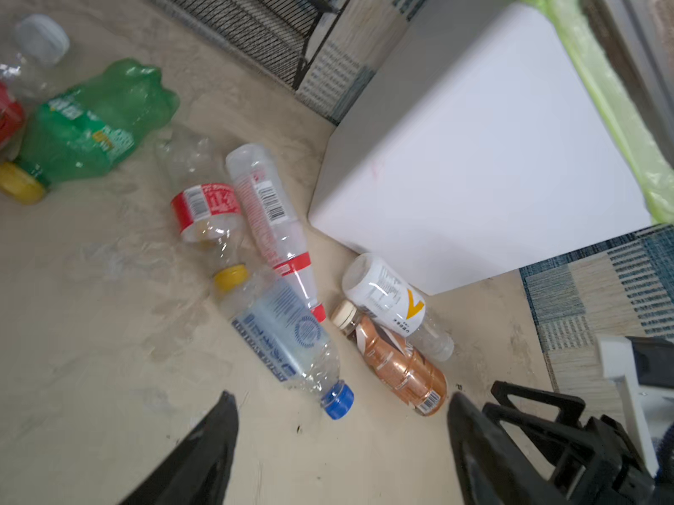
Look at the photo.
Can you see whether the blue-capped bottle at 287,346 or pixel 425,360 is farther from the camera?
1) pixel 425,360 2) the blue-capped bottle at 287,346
1
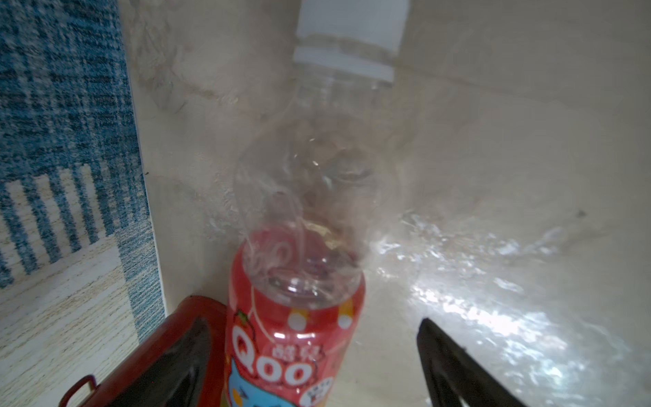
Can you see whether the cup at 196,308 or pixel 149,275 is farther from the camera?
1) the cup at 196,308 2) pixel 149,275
2
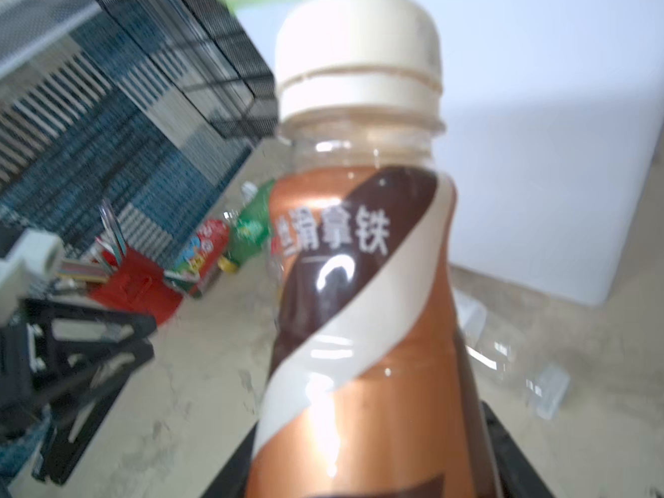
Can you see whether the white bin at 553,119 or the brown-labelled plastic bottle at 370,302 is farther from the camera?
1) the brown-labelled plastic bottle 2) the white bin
2
